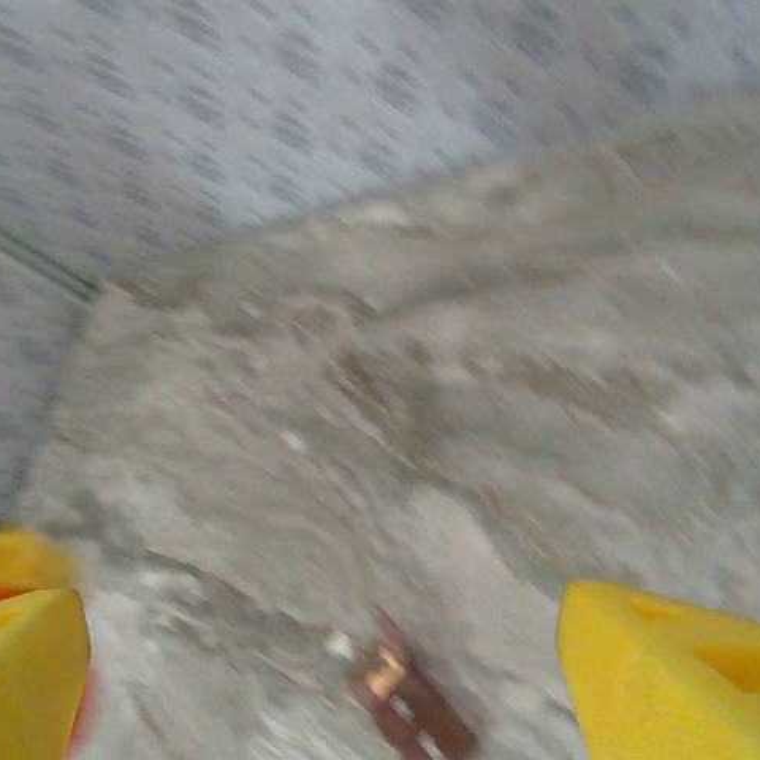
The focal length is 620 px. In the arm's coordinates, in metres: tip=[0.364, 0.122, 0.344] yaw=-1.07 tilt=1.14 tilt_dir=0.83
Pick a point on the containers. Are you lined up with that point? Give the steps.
Containers: pixel (417, 721)
Spot straight below the gripper: (688, 735)
Gap right in the image ≈ -0.141 m
Gap up in the image ≈ 0.015 m
Image right, in the arm's axes = (cos(yaw), sin(yaw)) = (cos(-1.07), sin(-1.07)) = (0.480, -0.877)
Image up, in the arm's axes = (-sin(yaw), cos(yaw)) = (0.877, 0.480)
Move = gap right × image right + gap up × image up = -0.141 × (0.480, -0.877) + 0.015 × (0.877, 0.480) = (-0.055, 0.131) m
New position = tip + move = (0.364, 0.122) + (-0.055, 0.131) = (0.309, 0.253) m
Distance to move = √((-0.055)² + 0.131²) = 0.142 m
Lined up (within 0.02 m)? 0.142 ≥ 0.02, so no
